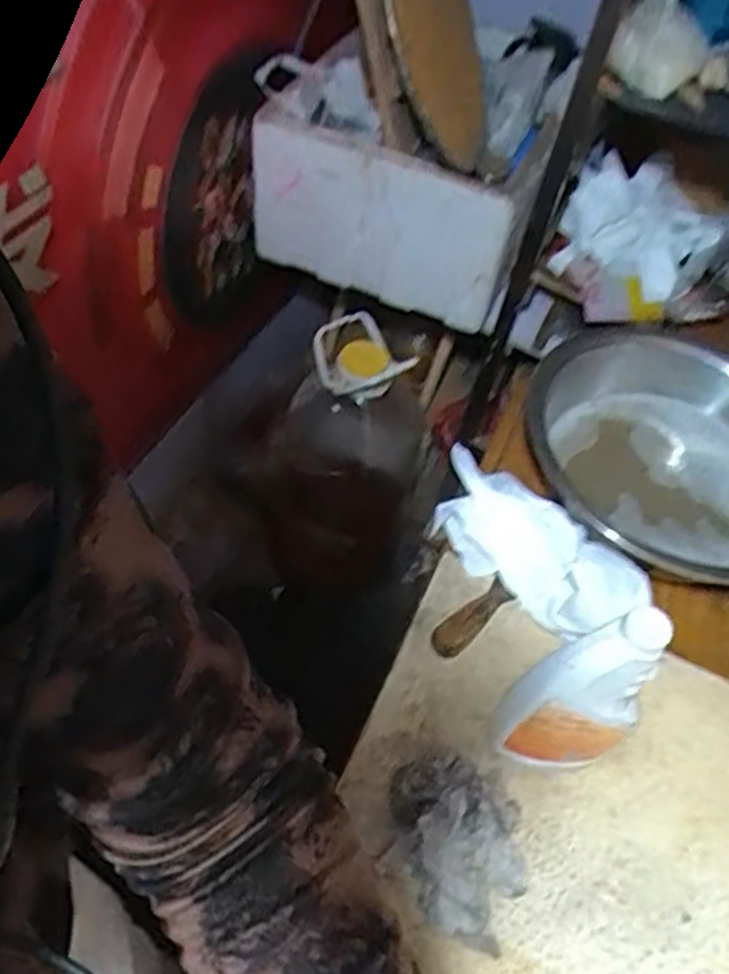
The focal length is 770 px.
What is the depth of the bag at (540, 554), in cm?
73.3
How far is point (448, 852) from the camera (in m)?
0.538
